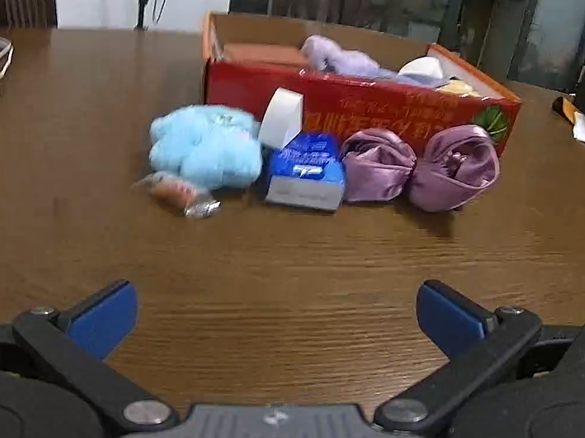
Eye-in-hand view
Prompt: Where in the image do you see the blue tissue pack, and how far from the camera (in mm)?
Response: (307, 171), 309 mm

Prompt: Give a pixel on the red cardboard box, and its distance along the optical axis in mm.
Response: (398, 112), 397 mm

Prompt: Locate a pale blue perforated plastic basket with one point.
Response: No pale blue perforated plastic basket in view, so I can't say.

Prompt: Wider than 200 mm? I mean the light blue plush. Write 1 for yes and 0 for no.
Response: 0

